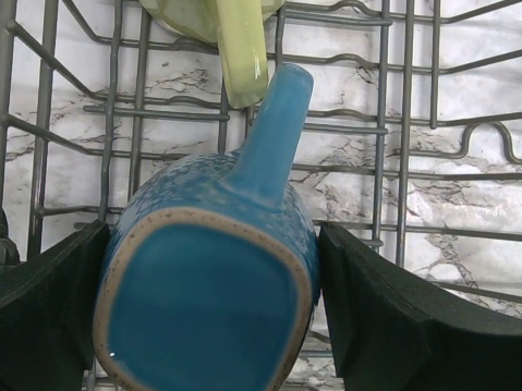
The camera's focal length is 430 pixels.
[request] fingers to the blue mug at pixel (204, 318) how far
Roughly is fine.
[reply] 5 cm
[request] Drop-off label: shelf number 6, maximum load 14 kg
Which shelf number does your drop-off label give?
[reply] The label gives shelf number 6.
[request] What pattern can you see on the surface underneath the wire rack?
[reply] It is white with dark, marble-like veins.
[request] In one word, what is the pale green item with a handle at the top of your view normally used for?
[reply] Drinking
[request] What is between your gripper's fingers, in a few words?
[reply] An upside-down blue mug
